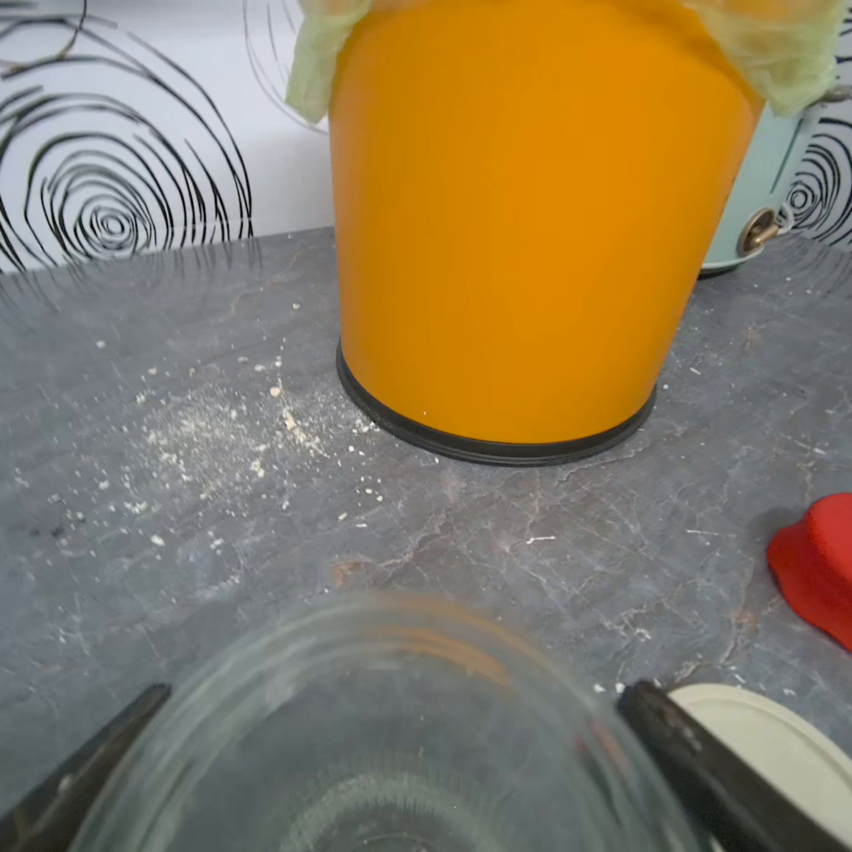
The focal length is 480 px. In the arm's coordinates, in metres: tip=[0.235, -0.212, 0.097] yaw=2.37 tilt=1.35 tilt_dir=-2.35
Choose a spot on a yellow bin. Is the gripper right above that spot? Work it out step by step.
Yellow bin: at (541, 131)
Going straight down, the gripper lands at: (385, 834)
Gap right in the image ≈ 0.053 m
Gap up in the image ≈ 0.167 m
Image right, in the arm's axes = (cos(yaw), sin(yaw)) = (cos(2.37), sin(2.37)) = (-0.717, 0.697)
Image up, in the arm's axes = (-sin(yaw), cos(yaw)) = (-0.697, -0.717)
Move = gap right × image right + gap up × image up = 0.053 × (-0.717, 0.697) + 0.167 × (-0.697, -0.717) = (-0.154, -0.083) m
Goal = tip + move = (0.235, -0.212) + (-0.154, -0.083) = (0.081, -0.295) m
Distance to move = √((-0.154)² + (-0.083)²) = 0.175 m
Lined up (within 0.02 m)? 0.175 ≥ 0.02, so no
